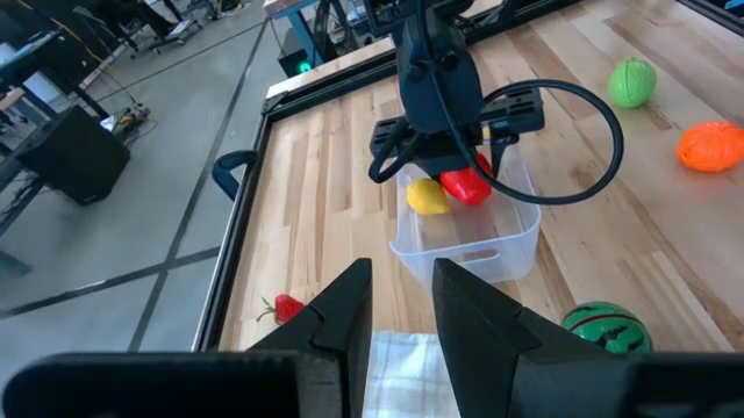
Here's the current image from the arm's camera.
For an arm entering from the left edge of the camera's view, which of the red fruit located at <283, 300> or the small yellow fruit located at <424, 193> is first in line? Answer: the red fruit
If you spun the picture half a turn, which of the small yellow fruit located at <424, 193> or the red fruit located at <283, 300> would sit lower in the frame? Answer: the small yellow fruit
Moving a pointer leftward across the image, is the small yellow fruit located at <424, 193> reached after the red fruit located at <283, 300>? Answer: no
